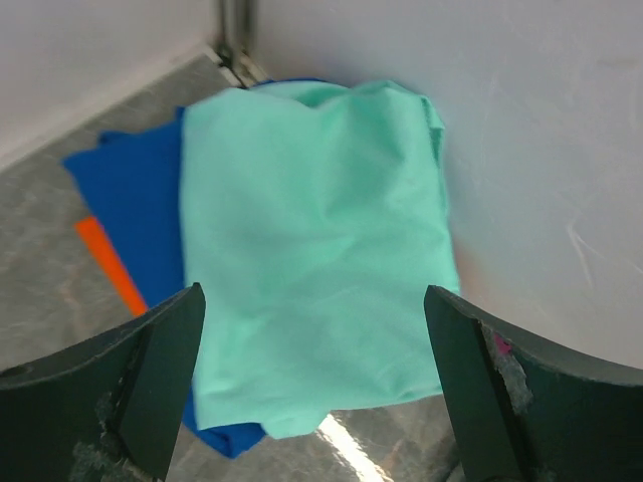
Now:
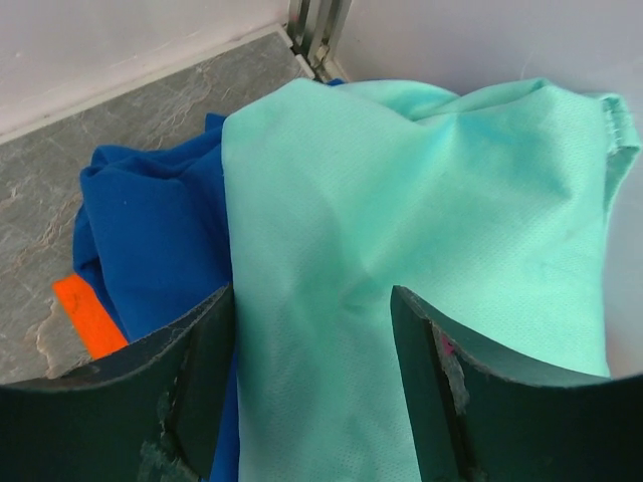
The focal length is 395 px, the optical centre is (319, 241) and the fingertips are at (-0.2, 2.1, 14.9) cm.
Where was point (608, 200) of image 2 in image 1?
[437, 160]
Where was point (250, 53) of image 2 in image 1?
[185, 73]
